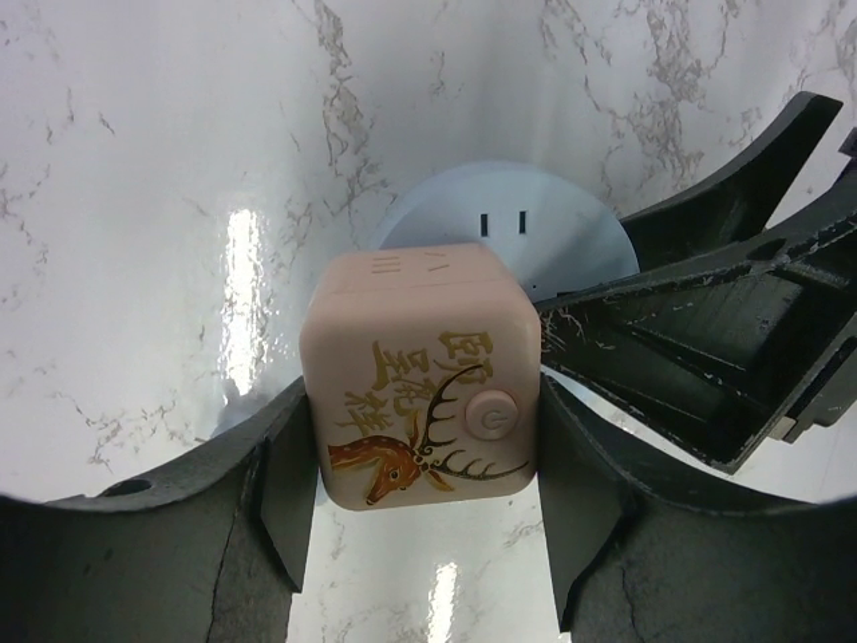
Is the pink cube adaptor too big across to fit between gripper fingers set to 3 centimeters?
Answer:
yes
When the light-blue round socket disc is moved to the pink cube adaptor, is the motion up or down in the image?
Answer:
down
